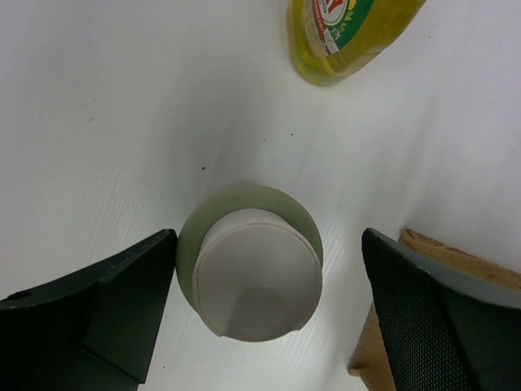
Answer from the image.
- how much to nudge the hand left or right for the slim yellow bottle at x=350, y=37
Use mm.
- right by 48 mm
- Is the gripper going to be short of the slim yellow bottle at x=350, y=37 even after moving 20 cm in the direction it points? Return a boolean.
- false
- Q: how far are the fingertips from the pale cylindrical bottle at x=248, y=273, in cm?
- around 4.1 cm
